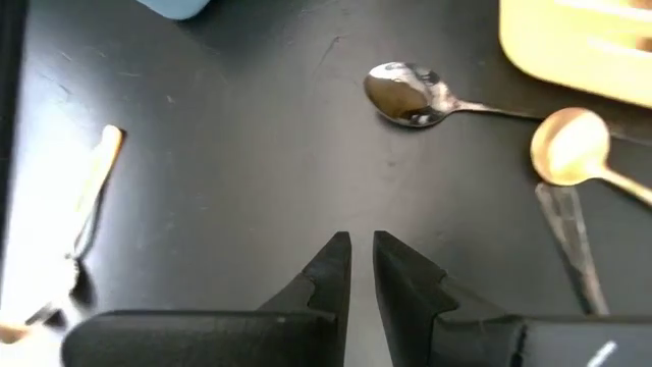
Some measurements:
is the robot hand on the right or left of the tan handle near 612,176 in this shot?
left

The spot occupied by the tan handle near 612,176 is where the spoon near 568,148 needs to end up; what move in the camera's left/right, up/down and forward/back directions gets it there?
2.5 cm to the right, 1.5 cm down, 0.3 cm forward

